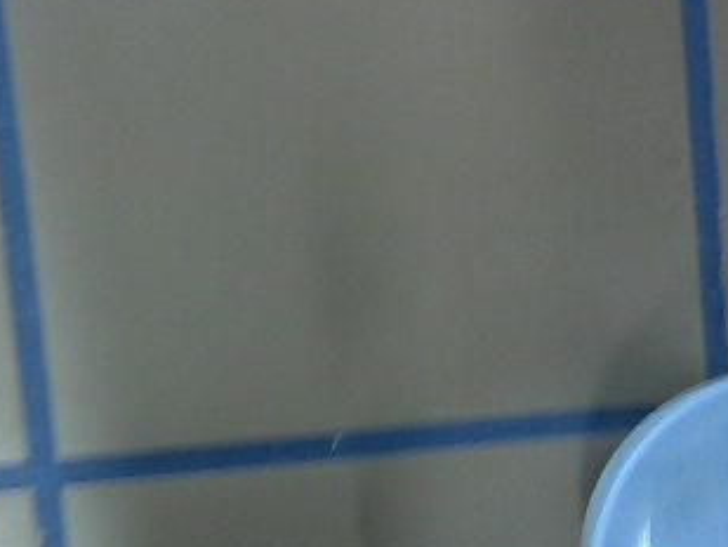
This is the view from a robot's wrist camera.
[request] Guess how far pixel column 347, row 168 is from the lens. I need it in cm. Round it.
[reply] 38cm.
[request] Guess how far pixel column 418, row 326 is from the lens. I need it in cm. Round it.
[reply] 38cm.
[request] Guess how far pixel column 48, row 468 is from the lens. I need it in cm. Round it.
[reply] 37cm.
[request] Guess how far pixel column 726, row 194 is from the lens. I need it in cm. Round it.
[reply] 40cm.
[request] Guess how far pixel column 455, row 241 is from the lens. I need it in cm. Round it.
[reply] 39cm.
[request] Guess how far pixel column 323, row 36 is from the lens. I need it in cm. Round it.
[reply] 38cm.
